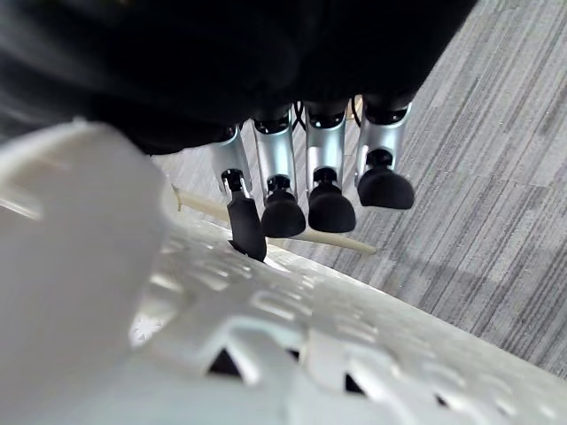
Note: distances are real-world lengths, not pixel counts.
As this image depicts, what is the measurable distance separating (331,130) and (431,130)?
702mm

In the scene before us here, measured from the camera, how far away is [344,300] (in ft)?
0.42

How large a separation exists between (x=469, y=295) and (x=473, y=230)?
12.9 centimetres

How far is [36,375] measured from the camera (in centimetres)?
4.4

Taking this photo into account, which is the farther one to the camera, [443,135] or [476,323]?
[443,135]

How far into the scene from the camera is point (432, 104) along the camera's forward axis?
2.341ft

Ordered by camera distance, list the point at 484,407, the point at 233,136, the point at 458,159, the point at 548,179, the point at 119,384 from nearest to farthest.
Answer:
1. the point at 119,384
2. the point at 484,407
3. the point at 233,136
4. the point at 548,179
5. the point at 458,159

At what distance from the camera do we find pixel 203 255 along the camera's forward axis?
3.17 inches

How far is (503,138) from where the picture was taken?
573 mm

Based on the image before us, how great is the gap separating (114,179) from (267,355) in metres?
0.05

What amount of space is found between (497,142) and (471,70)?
0.705 feet

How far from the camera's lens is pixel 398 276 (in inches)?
25.73

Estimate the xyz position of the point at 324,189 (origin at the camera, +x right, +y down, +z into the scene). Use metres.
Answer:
(0.027, -0.018, 0.139)

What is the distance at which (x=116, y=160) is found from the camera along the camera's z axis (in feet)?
0.22

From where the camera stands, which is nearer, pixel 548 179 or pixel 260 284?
pixel 260 284

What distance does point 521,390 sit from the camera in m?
0.08

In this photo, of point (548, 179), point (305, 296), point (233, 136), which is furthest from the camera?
point (548, 179)

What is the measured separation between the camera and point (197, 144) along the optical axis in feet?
0.20

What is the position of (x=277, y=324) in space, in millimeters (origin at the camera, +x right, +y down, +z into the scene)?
(2, 24, 69)

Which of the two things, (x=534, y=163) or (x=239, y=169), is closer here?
(x=239, y=169)

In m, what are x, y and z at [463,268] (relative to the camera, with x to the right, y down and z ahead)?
(0.383, 0.085, 0.557)

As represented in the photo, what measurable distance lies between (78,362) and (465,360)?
0.10 meters

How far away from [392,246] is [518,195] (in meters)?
0.26
